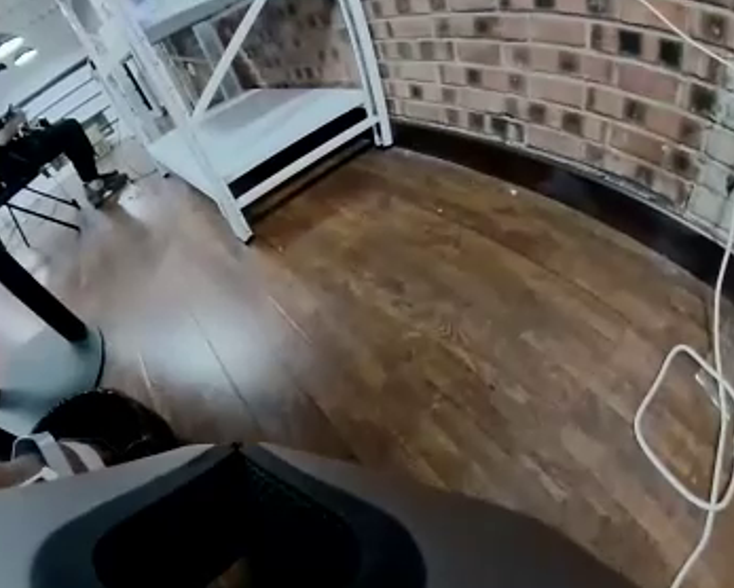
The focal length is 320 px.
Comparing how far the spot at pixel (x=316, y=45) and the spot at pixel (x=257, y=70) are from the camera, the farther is the spot at pixel (x=257, y=70).
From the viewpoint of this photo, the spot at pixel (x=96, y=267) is 85.3 cm away.
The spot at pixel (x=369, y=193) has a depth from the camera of 84.5 cm.
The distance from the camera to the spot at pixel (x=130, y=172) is 149.1 cm.
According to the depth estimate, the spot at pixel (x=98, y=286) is 78.0 cm from the camera.
